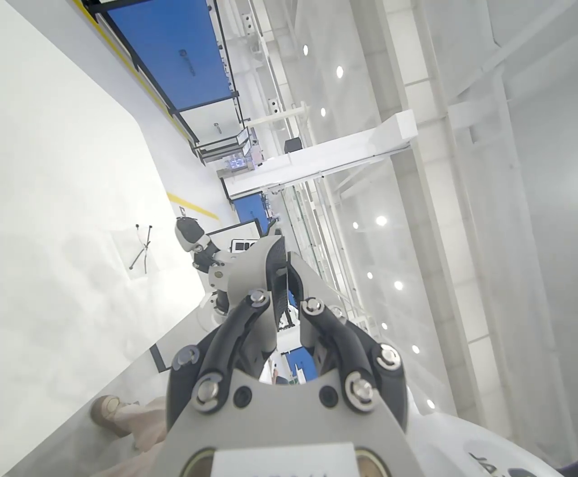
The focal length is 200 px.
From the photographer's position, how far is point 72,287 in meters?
0.267

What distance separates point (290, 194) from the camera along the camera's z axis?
15.232 feet

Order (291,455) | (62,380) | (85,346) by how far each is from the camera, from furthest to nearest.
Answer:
(85,346)
(62,380)
(291,455)

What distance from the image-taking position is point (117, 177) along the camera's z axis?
1.356ft

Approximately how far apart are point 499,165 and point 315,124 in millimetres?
3141

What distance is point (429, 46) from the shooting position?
289.3cm

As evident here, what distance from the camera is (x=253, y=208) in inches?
144.21

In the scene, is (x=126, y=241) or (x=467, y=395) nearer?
(x=126, y=241)

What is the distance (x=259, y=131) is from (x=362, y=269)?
3.756m

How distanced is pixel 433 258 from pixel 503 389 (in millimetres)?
2065

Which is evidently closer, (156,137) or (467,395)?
(156,137)

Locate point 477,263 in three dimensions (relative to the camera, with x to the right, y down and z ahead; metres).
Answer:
(2.824, 0.266, 2.955)

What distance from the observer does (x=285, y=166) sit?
335.1cm

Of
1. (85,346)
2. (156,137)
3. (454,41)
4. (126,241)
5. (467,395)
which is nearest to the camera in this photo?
(85,346)

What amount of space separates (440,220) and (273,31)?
4888 mm

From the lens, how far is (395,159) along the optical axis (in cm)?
349.5

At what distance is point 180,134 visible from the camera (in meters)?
2.215

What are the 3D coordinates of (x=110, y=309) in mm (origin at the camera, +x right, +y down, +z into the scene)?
(-269, 99, 310)

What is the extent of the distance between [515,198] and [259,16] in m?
5.401

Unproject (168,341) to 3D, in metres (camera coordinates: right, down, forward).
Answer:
(-0.697, 0.578, 1.204)

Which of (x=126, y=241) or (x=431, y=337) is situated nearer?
(x=126, y=241)

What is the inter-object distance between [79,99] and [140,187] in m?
0.173

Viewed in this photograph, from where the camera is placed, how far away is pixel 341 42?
3.516 meters
